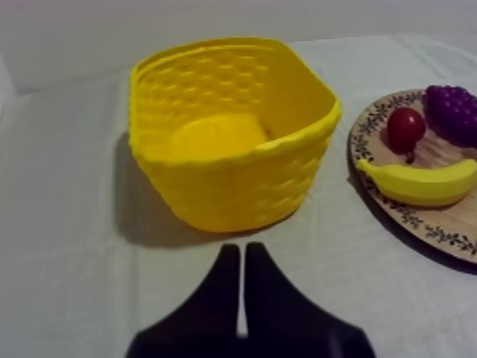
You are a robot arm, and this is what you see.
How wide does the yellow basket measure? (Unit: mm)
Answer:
Looks like 176 mm.
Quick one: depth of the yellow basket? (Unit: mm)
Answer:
297 mm, roughly.
